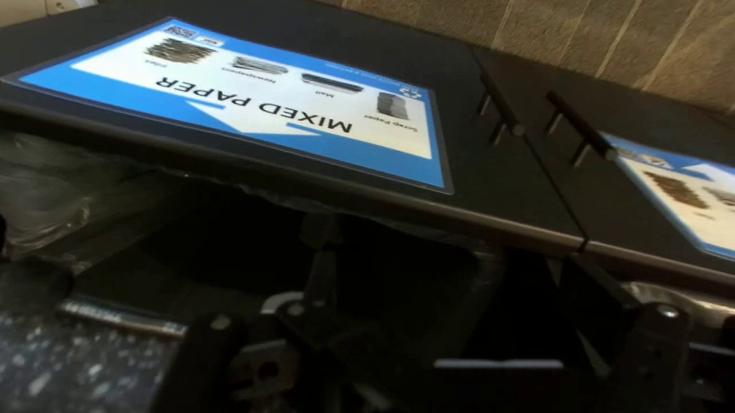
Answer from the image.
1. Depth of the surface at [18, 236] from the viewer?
Roughly 0.327 metres from the viewpoint.
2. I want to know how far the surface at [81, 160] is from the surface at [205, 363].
roughly 0.295 metres
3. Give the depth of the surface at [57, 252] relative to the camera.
It's about 0.350 metres away.
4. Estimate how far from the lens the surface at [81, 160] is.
The camera is 0.316 metres from the surface at [81, 160].
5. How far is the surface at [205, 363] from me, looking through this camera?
That's 0.092 metres.
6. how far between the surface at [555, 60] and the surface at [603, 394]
That's roughly 0.842 metres.
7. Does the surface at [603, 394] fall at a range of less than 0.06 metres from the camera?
nope
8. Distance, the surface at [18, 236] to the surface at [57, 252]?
That's roughly 0.030 metres.
